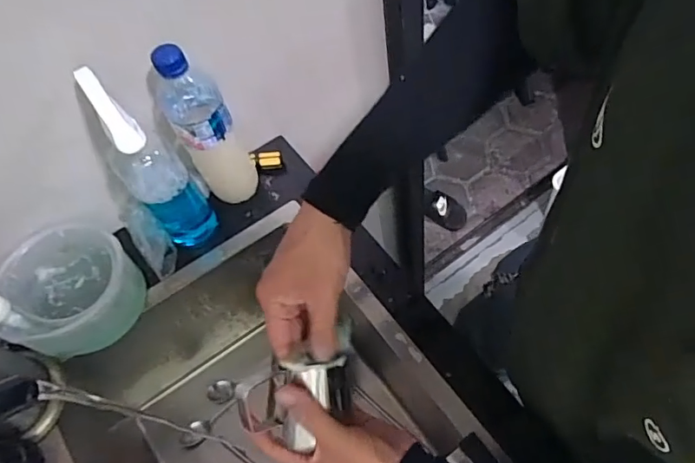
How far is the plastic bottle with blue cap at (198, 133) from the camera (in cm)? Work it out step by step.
Opposite edges: (156, 47), (251, 198)
True span: about 21.6 cm
Span in the image = sqrt((251 - 156)^2 + (198 - 47)^2) = 178 px
Focal length: about 500 px
Depth = focal length * true span / span in the image = 500 * 21.6 / 178 = 60.7 cm
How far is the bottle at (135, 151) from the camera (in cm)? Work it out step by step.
Opposite edges: (72, 74), (213, 234)
True span: about 24.6 cm
Span in the image = sqrt((213 - 72)^2 + (234 - 74)^2) = 213 px
Depth = focal length * true span / span in the image = 500 * 24.6 / 213 = 57.7 cm
